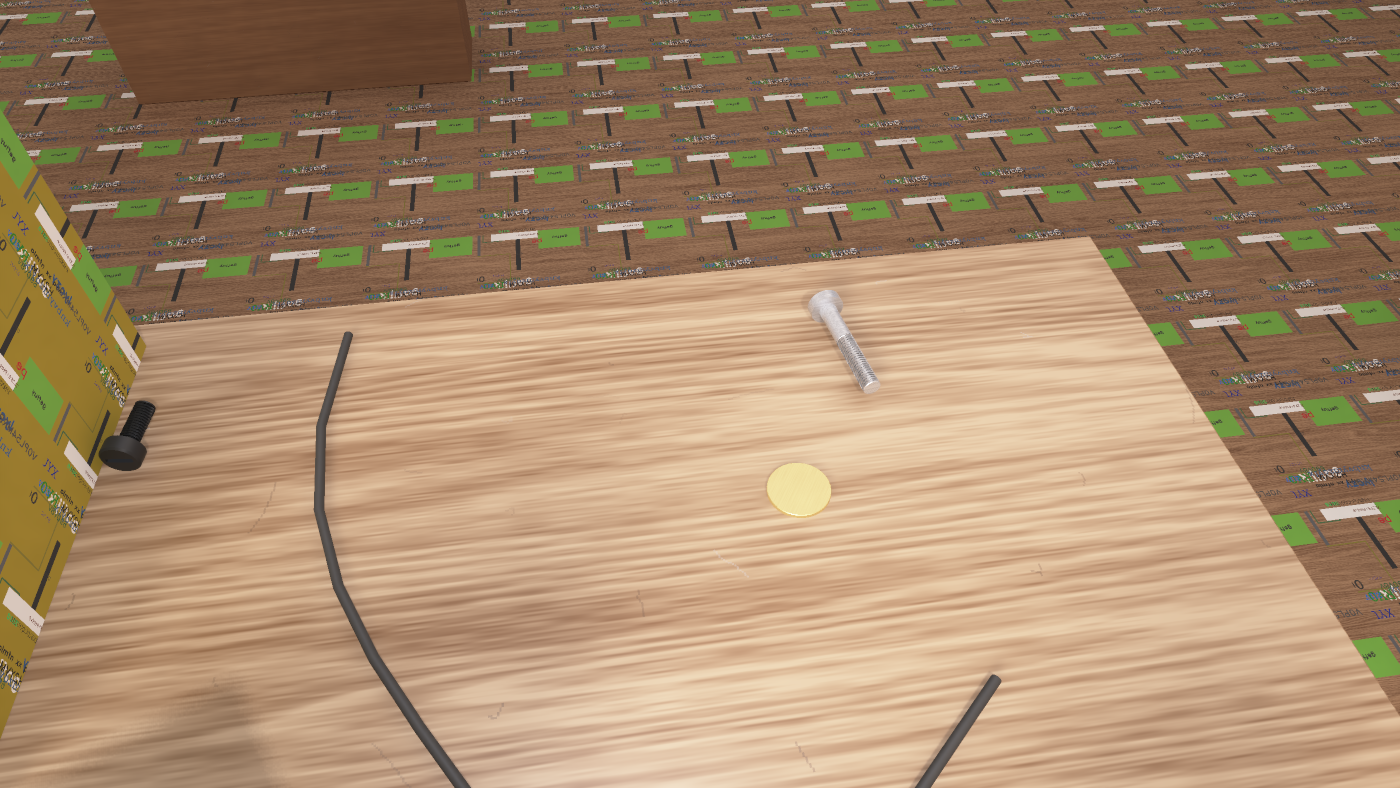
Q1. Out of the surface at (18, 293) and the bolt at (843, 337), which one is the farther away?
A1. The bolt at (843, 337).

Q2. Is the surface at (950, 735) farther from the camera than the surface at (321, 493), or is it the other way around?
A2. The surface at (321, 493).

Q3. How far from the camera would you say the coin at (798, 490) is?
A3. About 37.0cm.

